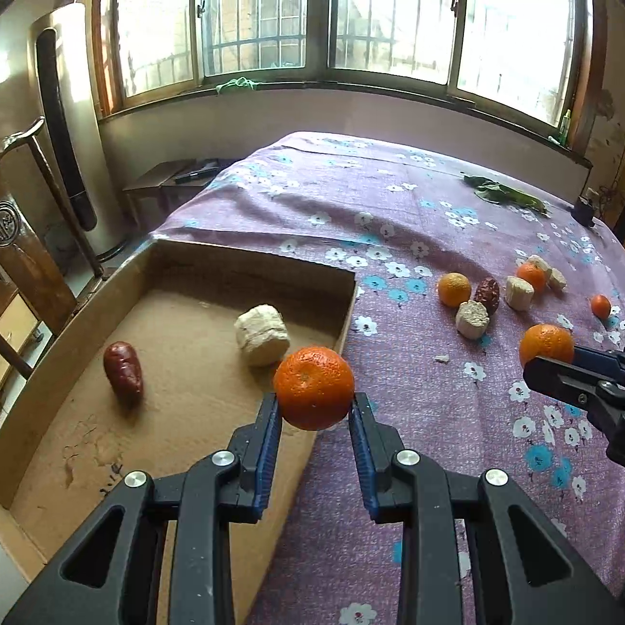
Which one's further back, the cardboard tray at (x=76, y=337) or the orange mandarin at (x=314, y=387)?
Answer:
The cardboard tray is the more distant one.
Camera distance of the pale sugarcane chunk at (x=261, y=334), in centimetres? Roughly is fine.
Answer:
About 19 centimetres from the camera.
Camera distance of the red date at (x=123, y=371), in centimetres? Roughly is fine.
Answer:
Depth: 17 centimetres.
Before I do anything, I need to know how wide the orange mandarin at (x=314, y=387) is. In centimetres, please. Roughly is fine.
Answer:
3 centimetres or so.
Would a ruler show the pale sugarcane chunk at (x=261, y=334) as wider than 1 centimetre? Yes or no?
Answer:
Yes
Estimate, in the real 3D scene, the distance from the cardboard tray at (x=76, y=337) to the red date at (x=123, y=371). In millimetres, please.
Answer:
74 millimetres or so.
